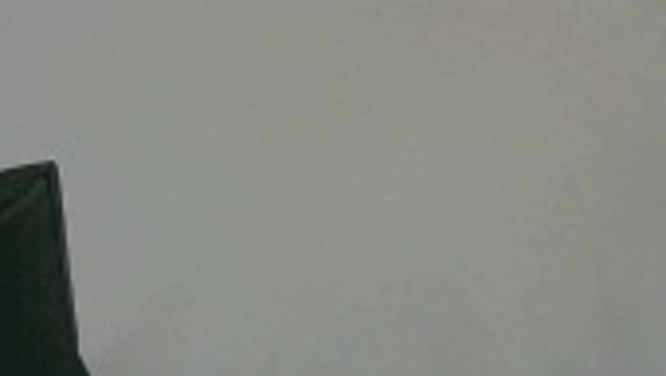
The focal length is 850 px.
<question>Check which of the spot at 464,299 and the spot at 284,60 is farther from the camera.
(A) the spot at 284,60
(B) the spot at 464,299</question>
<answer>(A) the spot at 284,60</answer>
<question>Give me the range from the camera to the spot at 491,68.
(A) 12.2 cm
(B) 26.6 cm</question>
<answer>(B) 26.6 cm</answer>
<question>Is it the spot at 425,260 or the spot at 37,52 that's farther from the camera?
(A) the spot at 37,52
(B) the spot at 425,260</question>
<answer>(A) the spot at 37,52</answer>
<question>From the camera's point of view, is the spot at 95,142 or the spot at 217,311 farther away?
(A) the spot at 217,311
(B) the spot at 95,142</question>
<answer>(B) the spot at 95,142</answer>
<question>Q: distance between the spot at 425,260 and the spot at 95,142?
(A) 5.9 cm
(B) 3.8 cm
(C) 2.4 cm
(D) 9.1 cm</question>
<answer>(D) 9.1 cm</answer>
